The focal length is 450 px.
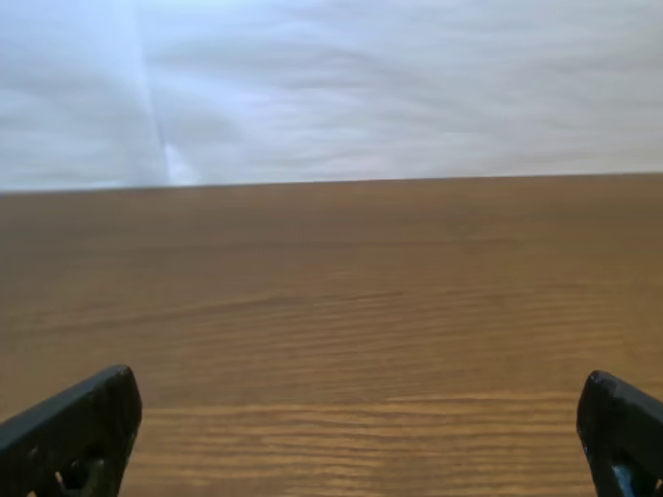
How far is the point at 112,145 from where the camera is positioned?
0.61 metres

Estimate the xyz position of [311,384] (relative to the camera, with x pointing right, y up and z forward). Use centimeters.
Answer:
(-1.4, -9.7, 32.1)

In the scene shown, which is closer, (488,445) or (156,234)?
(488,445)

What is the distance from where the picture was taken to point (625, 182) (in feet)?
1.93

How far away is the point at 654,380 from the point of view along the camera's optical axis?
30.6cm

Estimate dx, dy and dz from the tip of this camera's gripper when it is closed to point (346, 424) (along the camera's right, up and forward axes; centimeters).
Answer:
(0.4, -8.2, 19.2)

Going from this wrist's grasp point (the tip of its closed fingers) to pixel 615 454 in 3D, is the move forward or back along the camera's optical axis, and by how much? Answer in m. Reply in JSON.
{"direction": "back", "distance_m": 0.017}

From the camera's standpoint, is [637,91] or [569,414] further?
[637,91]

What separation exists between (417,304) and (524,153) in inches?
13.46

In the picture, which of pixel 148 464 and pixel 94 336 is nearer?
pixel 148 464

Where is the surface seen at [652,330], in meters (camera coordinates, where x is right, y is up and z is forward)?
(0.260, -0.066, 0.349)

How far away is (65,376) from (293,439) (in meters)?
0.18

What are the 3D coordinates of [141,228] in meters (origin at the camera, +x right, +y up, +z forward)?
(-0.219, 0.023, 0.536)

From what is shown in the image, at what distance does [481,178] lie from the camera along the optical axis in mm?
617

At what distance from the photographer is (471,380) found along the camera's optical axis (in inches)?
12.43

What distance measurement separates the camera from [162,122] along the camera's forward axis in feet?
1.97

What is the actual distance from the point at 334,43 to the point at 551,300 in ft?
1.25

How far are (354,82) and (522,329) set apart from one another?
36.8cm

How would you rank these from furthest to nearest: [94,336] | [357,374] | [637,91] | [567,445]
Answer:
1. [637,91]
2. [94,336]
3. [357,374]
4. [567,445]

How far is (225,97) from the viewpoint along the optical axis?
1.905ft

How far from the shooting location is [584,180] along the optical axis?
603 mm

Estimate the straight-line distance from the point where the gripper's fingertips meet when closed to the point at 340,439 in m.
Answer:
0.20

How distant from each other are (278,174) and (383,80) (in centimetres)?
18.8

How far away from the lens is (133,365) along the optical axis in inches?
13.75

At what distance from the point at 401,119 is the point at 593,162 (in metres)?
0.28

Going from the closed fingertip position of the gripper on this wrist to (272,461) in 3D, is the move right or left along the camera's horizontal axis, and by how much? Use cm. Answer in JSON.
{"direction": "left", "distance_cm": 4.1}

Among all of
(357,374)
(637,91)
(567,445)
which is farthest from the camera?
(637,91)
